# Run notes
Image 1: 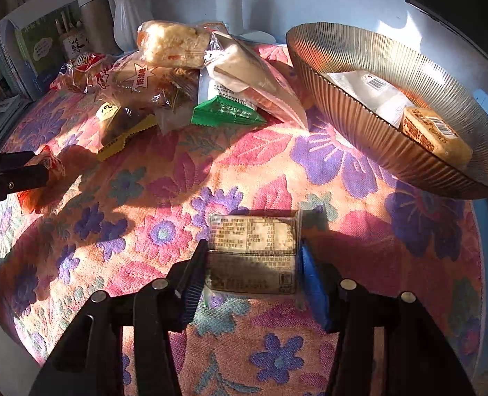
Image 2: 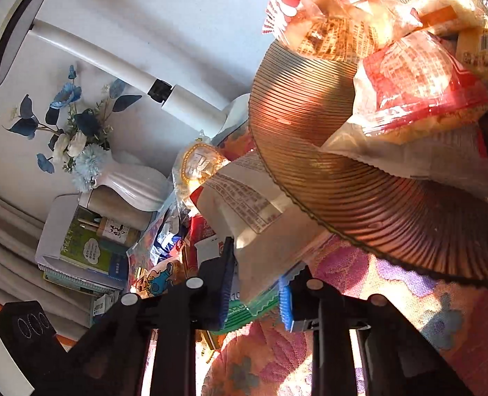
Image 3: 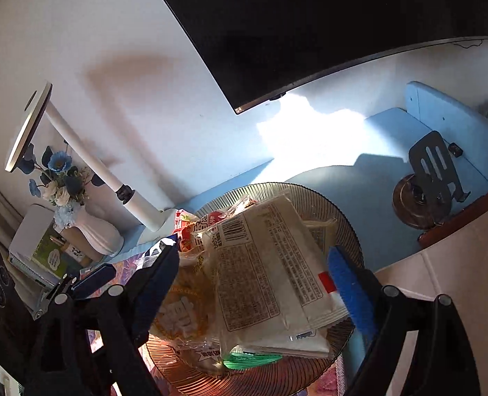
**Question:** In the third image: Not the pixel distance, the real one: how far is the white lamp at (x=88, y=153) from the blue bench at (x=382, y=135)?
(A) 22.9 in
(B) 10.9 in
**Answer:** (A)

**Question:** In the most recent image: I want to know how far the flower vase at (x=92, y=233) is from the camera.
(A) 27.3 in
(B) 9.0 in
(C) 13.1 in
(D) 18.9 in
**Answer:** (D)

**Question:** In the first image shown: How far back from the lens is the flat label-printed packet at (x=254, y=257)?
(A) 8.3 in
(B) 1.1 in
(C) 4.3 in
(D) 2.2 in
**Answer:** (C)

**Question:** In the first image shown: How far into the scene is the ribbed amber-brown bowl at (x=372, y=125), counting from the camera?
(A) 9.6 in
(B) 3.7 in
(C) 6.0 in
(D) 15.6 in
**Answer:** (B)

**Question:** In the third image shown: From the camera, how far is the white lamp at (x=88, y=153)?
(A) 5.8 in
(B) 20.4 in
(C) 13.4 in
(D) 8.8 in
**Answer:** (C)

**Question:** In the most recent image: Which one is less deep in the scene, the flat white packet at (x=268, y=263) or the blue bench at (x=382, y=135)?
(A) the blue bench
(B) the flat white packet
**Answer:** (B)

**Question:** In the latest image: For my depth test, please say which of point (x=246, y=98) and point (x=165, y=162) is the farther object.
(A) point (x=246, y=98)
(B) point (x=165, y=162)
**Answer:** (B)

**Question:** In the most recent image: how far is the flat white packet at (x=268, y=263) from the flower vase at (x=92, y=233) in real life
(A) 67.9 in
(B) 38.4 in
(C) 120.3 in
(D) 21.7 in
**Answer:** (D)

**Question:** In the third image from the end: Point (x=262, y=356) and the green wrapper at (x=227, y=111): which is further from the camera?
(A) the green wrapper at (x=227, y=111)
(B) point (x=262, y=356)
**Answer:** (A)

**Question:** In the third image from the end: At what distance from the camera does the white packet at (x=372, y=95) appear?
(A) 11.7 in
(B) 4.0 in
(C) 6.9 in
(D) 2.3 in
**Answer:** (C)

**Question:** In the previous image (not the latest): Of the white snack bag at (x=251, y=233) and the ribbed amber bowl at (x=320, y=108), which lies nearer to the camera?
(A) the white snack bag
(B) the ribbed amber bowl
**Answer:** (A)

